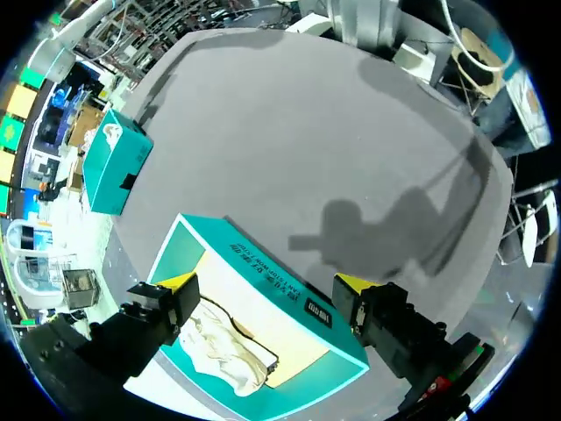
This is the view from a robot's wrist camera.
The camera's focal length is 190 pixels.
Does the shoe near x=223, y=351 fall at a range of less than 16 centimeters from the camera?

No

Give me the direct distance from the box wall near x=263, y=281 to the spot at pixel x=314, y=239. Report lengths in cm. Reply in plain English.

The direct distance between the box wall near x=263, y=281 and the spot at pixel x=314, y=239 works out to 13.7 centimeters.

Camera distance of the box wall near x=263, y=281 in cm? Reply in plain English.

The box wall near x=263, y=281 has a depth from the camera of 25.3 centimeters.

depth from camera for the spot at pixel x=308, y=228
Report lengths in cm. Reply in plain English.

As far as I can tell, the spot at pixel x=308, y=228 is 34.9 centimeters from the camera.

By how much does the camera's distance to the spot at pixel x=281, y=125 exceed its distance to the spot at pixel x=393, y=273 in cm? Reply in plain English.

With the spot at pixel x=393, y=273 set to zero depth, the spot at pixel x=281, y=125 sits at 9.4 centimeters.

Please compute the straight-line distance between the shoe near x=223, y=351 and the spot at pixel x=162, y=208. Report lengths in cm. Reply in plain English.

The shoe near x=223, y=351 and the spot at pixel x=162, y=208 are 39.8 centimeters apart.

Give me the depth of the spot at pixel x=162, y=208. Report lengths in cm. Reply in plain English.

The estimated depth of the spot at pixel x=162, y=208 from the camera is 45.7 centimeters.

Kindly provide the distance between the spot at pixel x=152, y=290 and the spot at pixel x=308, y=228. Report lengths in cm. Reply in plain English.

From the spot at pixel x=152, y=290 to the spot at pixel x=308, y=228 it is 30.7 centimeters.

